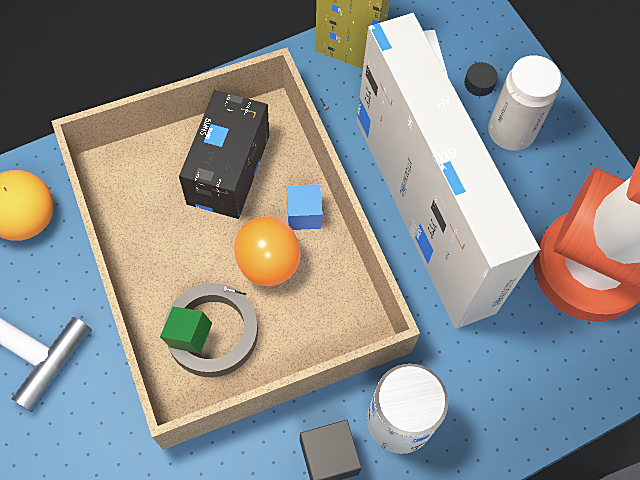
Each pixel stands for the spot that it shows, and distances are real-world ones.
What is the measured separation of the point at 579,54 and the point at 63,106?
1.213 m

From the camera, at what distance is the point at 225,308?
97.5 centimetres

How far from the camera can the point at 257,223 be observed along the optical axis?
3.082ft

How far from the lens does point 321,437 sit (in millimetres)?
869

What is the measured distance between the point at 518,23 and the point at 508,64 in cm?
7.2

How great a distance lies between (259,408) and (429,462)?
196 mm

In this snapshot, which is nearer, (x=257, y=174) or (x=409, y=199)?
(x=409, y=199)

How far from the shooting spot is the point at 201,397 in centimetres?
93.2

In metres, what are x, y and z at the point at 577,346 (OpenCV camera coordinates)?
(0.301, 0.124, 0.970)

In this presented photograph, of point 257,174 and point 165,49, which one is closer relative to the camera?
point 257,174

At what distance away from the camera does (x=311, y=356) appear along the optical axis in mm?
954

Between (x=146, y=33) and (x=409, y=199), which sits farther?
(x=146, y=33)

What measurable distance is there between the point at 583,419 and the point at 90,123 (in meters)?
0.674

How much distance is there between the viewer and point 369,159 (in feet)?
3.489

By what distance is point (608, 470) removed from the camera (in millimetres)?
1591

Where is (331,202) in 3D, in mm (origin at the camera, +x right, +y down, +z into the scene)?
(14, -47, 1034)

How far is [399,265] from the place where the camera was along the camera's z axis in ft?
3.300
